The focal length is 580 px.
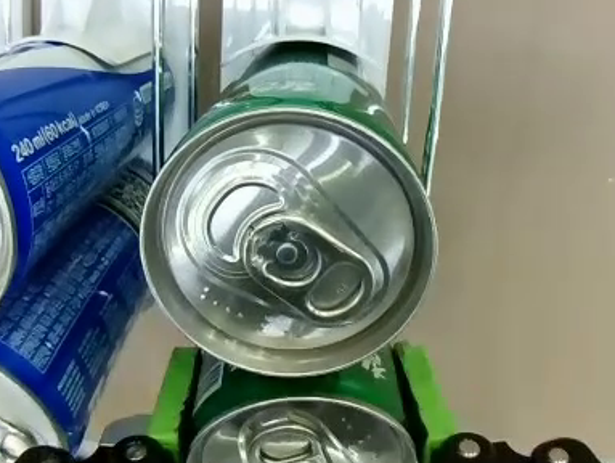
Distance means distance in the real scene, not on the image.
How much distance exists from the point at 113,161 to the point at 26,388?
6.9 cm

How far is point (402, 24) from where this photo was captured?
0.21 metres

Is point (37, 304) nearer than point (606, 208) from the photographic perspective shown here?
Yes

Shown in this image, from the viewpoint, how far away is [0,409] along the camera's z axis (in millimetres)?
117

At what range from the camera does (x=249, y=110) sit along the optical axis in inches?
3.64

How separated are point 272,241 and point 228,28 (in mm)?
138

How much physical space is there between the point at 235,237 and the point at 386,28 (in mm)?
145

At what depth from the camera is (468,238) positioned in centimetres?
25.3

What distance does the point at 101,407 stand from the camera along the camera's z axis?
0.991ft

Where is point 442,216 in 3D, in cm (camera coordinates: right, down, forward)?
(5.8, -0.6, 24.9)

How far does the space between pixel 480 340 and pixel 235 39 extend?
7.12 inches

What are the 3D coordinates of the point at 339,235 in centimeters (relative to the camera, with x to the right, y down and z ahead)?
(0.5, 0.1, 9.7)

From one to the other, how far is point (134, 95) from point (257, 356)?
0.10m

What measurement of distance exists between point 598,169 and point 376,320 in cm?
18.2

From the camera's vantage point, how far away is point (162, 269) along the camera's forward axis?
100 millimetres

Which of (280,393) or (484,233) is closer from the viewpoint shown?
(280,393)

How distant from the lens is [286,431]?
0.11 m

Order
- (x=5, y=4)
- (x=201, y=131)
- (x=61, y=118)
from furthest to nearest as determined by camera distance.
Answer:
(x=5, y=4) → (x=61, y=118) → (x=201, y=131)

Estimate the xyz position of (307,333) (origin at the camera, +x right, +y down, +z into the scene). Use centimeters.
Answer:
(0.0, 1.9, 10.6)

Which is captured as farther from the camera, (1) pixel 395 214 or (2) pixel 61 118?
(2) pixel 61 118

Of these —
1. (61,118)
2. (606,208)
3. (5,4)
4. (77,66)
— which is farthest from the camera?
(606,208)

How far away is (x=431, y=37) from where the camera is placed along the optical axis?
21.6 cm

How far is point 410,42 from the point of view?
217mm
